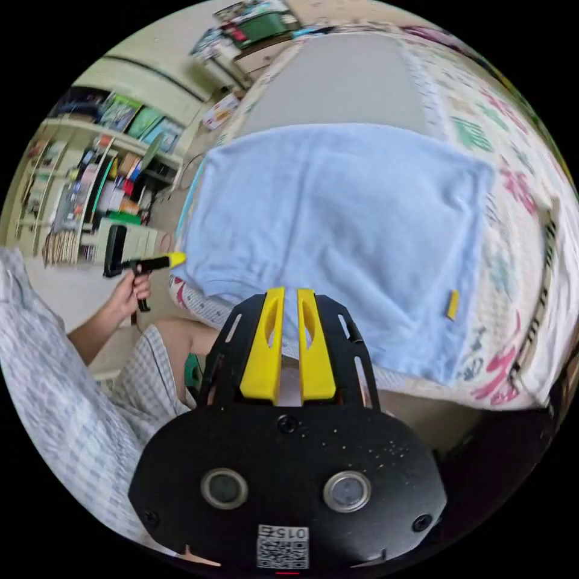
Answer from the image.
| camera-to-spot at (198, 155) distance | 1.406 m |
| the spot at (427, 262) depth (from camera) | 0.215 m |
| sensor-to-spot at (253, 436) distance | 0.041 m |
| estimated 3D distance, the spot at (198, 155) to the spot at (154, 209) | 1.061 m |
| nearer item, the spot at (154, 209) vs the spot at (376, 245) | The spot at (376, 245) |
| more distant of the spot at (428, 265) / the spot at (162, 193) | The spot at (162, 193) |
